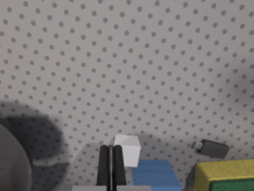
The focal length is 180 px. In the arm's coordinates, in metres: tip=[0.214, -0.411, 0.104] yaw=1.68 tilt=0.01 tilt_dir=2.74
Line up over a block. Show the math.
Block: at (129, 149)
Going straight down, the gripper lands at: (110, 130)
Gap right in the image ≈ 0.017 m
Gap up in the image ≈ -0.008 m
Image right, in the arm's axes = (cos(yaw), sin(yaw)) = (cos(1.68), sin(1.68)) = (-0.109, 0.994)
Image up, in the arm's axes = (-sin(yaw), cos(yaw)) = (-0.994, -0.109)
Move = gap right × image right + gap up × image up = 0.017 × (-0.109, 0.994) + (-0.008) × (-0.994, -0.109) = (0.006, 0.018) m
Target = tip + move = (0.214, -0.411) + (0.006, 0.018) = (0.220, -0.393) m
Distance to move = √(0.006² + 0.018²) = 0.019 m
Lined up before moving (within 0.02 m)? 0.019 < 0.02, so yes
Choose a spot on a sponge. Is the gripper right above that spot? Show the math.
Sponge: at (225, 189)
Going straight down, the gripper lands at: (110, 130)
Gap right in the image ≈ 0.103 m
Gap up in the image ≈ -0.042 m
Image right, in the arm's axes = (cos(yaw), sin(yaw)) = (cos(1.68), sin(1.68)) = (-0.109, 0.994)
Image up, in the arm's axes = (-sin(yaw), cos(yaw)) = (-0.994, -0.109)
Move = gap right × image right + gap up × image up = 0.103 × (-0.109, 0.994) + (-0.042) × (-0.994, -0.109) = (0.031, 0.107) m
Target = tip + move = (0.214, -0.411) + (0.031, 0.107) = (0.245, -0.304) m
Distance to move = √(0.031² + 0.107²) = 0.111 m
Lined up (within 0.02 m)? 0.111 ≥ 0.02, so no
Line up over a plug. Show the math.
Plug: at (211, 148)
Going straight down, the gripper lands at: (110, 130)
Gap right in the image ≈ 0.101 m
Gap up in the image ≈ -0.018 m
Image right, in the arm's axes = (cos(yaw), sin(yaw)) = (cos(1.68), sin(1.68)) = (-0.109, 0.994)
Image up, in the arm's axes = (-sin(yaw), cos(yaw)) = (-0.994, -0.109)
Move = gap right × image right + gap up × image up = 0.101 × (-0.109, 0.994) + (-0.018) × (-0.994, -0.109) = (0.007, 0.102) m
Target = tip + move = (0.214, -0.411) + (0.007, 0.102) = (0.221, -0.309) m
Distance to move = √(0.007² + 0.102²) = 0.102 m
Lined up before moving (within 0.02 m)? 0.102 ≥ 0.02, so no
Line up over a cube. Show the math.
Cube: at (158, 181)
Going straight down, the gripper lands at: (110, 130)
Gap right in the image ≈ 0.042 m
Gap up in the image ≈ -0.035 m
Image right, in the arm's axes = (cos(yaw), sin(yaw)) = (cos(1.68), sin(1.68)) = (-0.109, 0.994)
Image up, in the arm's axes = (-sin(yaw), cos(yaw)) = (-0.994, -0.109)
Move = gap right × image right + gap up × image up = 0.042 × (-0.109, 0.994) + (-0.035) × (-0.994, -0.109) = (0.030, 0.046) m
Target = tip + move = (0.214, -0.411) + (0.030, 0.046) = (0.244, -0.365) m
Distance to move = √(0.030² + 0.046²) = 0.055 m
Lined up before moving (within 0.02 m)? 0.055 ≥ 0.02, so no
